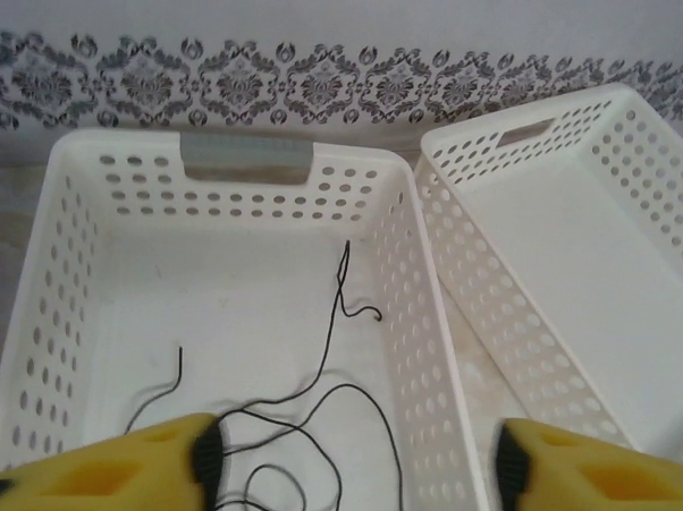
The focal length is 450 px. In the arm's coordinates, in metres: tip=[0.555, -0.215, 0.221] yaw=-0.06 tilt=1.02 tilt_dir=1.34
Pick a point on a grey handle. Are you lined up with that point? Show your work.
Grey handle: at (246, 156)
Spot straight below the gripper: (267, 503)
Offset right in the picture ≈ -0.041 m
Offset up in the picture ≈ 0.185 m
Picture right, in the arm's axes = (cos(yaw), sin(yaw)) = (cos(-0.06), sin(-0.06)) = (0.998, -0.060)
Picture up, in the arm's axes = (-sin(yaw), cos(yaw)) = (0.060, 0.998)
Move = offset right * picture right + offset up * picture up = -0.041 * (0.998, -0.060) + 0.185 * (0.060, 0.998) = (-0.030, 0.187) m
New position = tip + move = (0.555, -0.215) + (-0.030, 0.187) = (0.525, -0.028) m
Length of the move = sqrt((-0.030)^2 + 0.187^2) = 0.189 m
Lined up (within 0.02 m)? 0.189 >= 0.02, so no
